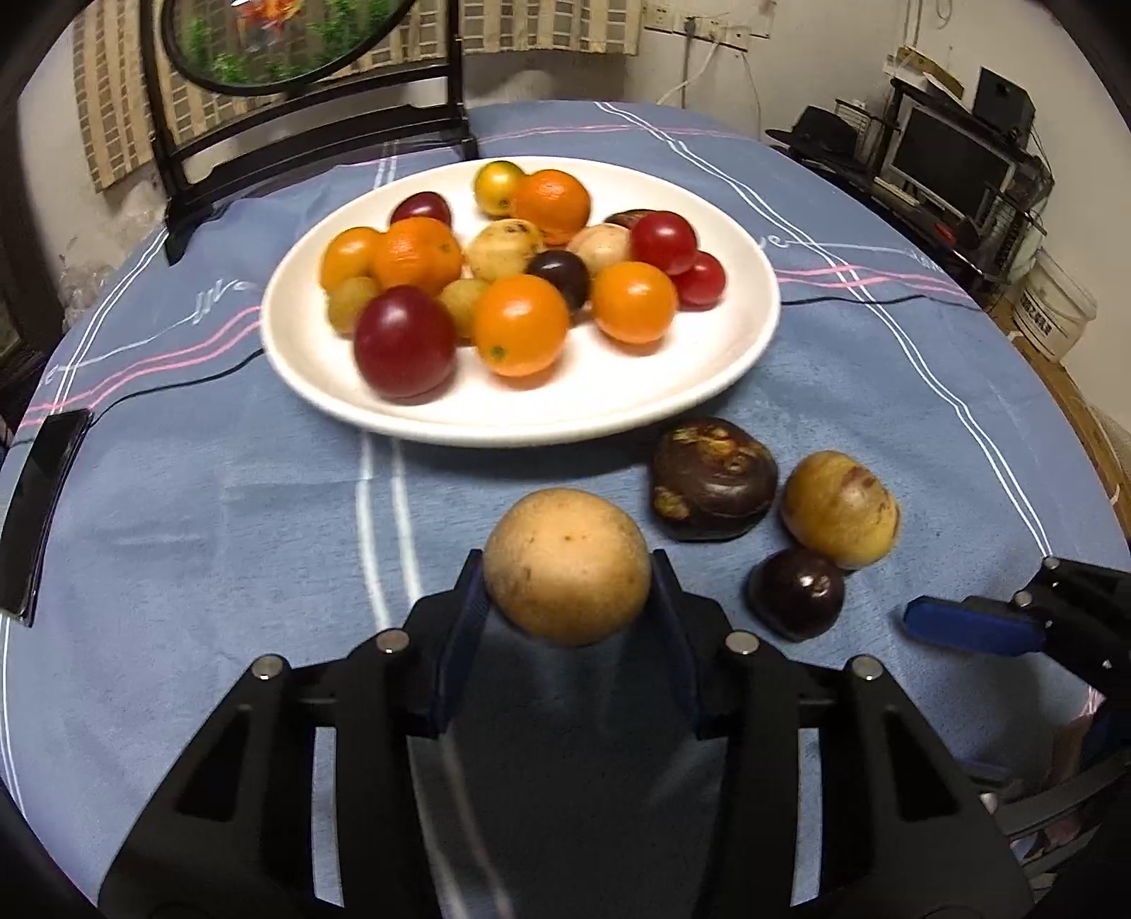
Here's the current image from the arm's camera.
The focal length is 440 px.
> If the robot clears objects from right to left in the image, which does it pick first, the tan round fruit seen at (566, 566) or the small dark purple fruit seen at (797, 591)?
The small dark purple fruit
> To switch this shot from landscape to portrait, suppose you rotate it a quarter turn to the right, clockwise. Would the yellow-brown mottled fruit seen at (840, 508) then sit above or below the tan round fruit seen at (566, 566)?
Below
> Sliding the small dark purple fruit seen at (797, 591) straight sideways out of the frame, which way is the shorter trip, right or left?
Right
